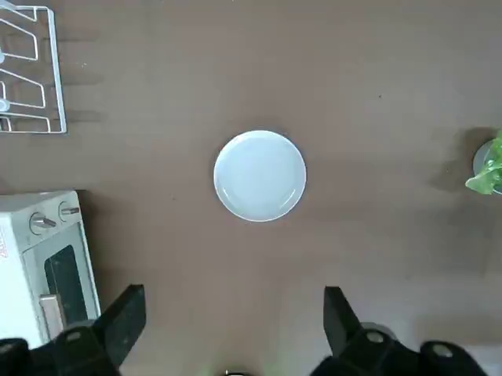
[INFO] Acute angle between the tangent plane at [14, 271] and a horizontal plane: 2°
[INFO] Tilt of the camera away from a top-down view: 10°
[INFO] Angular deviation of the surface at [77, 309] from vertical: 5°
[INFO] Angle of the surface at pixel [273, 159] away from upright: 88°
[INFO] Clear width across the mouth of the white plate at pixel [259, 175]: 16 cm
